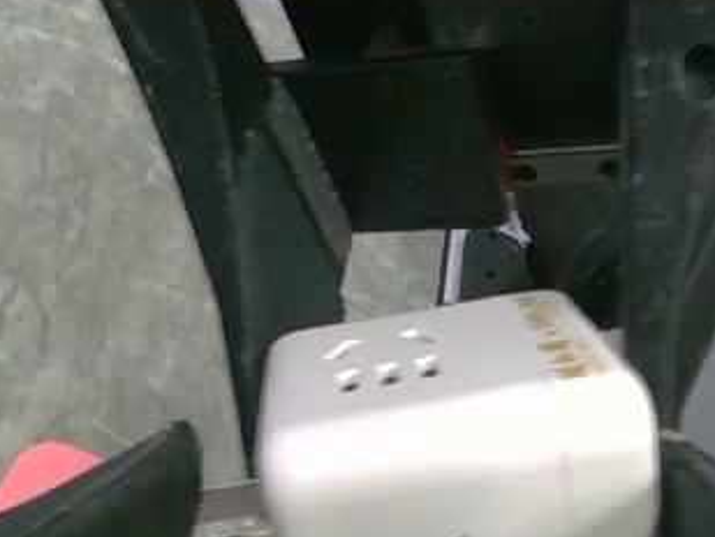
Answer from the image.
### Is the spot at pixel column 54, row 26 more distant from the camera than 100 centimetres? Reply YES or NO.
NO

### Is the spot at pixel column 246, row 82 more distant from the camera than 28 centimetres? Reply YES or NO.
NO

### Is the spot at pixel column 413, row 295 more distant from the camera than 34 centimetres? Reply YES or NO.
YES

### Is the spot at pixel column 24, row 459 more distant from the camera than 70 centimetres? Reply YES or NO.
NO

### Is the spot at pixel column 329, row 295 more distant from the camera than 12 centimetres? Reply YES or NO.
YES

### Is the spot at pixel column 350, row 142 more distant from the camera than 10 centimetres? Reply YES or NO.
YES

